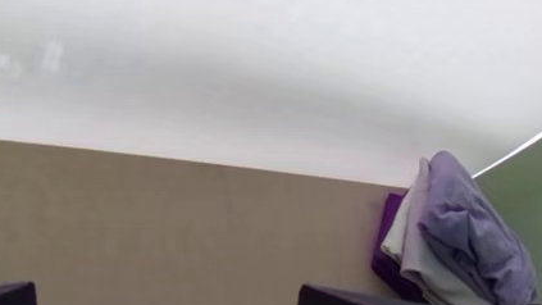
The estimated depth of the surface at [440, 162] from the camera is 64.5 cm.
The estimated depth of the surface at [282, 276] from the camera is 52.6 cm.
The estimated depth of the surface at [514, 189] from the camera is 128.6 cm.
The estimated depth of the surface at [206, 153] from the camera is 60.6 cm.
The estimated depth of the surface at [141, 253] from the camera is 42.7 cm.
